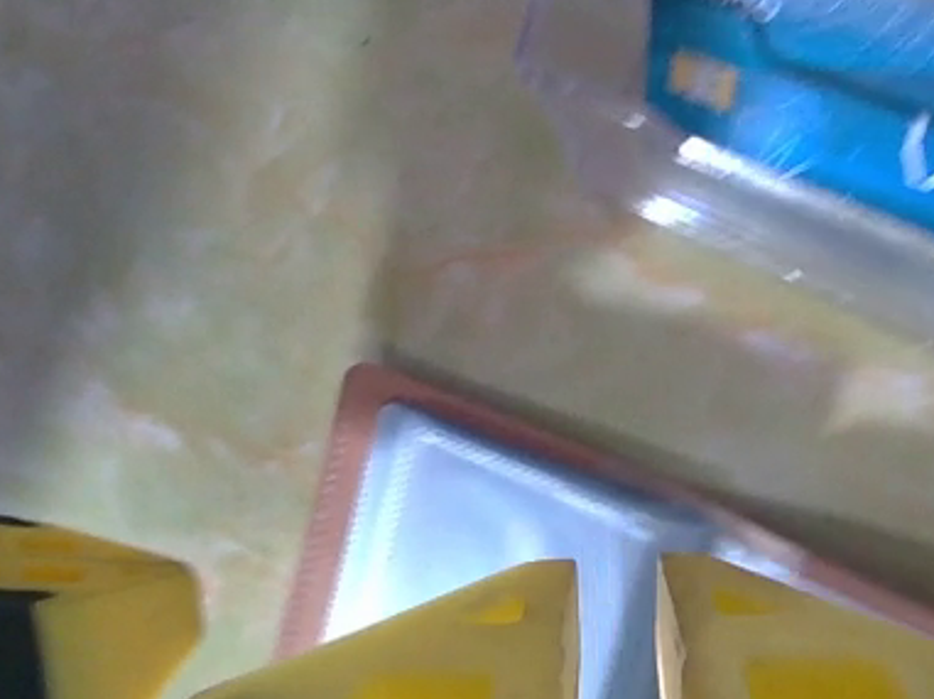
- Suppose the blue credit card near (922, 94) gets nudged to the left in the picture; would it end up more centred?
- Yes.
- If the gripper closed right now aiming at the blue credit card near (922, 94), on which side of the gripper, from the camera's view, would the blue credit card near (922, 94) be left behind, right or left?
- Right.
